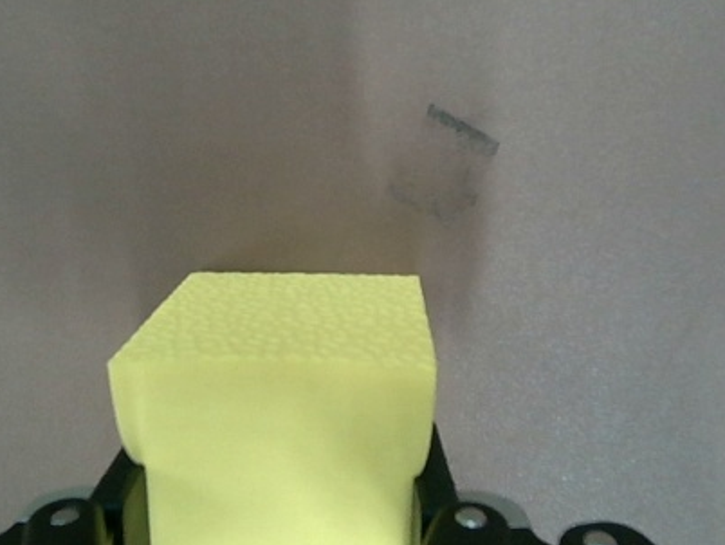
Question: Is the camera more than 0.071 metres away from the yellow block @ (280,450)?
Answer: Yep.

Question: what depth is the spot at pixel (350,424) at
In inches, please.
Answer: About 5.2 inches.

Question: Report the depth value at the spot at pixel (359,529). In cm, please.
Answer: About 13.9 centimetres.

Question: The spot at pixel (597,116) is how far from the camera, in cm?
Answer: About 16.9 centimetres.

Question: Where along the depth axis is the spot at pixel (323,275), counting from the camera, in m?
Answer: About 0.179 metres.

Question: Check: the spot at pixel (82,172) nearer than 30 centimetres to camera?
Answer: Yep.

